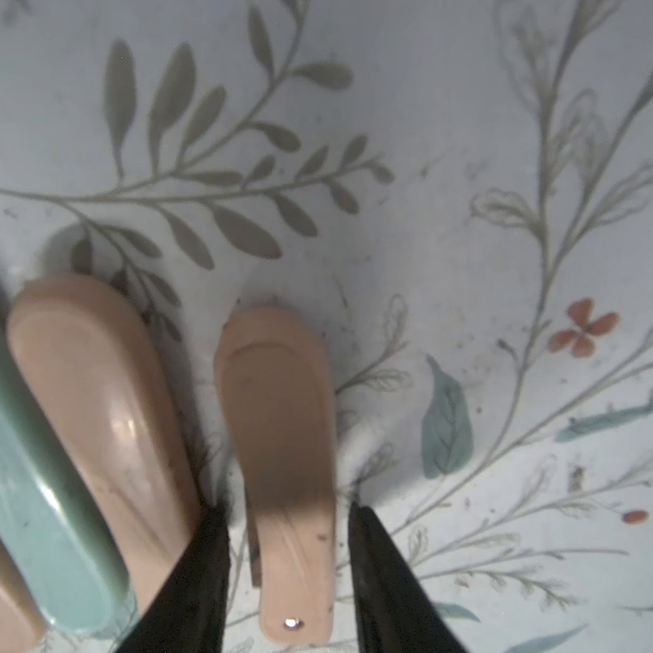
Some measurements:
The peach knife at 281,424, left or right of the fingertips, and how much? In millimeters, please. A rough figure will do. Positive means left. +3
in gripper frame, up/down to the peach knife at 281,424? In millimeters, please. A rough figure will do. Count down as positive. -39
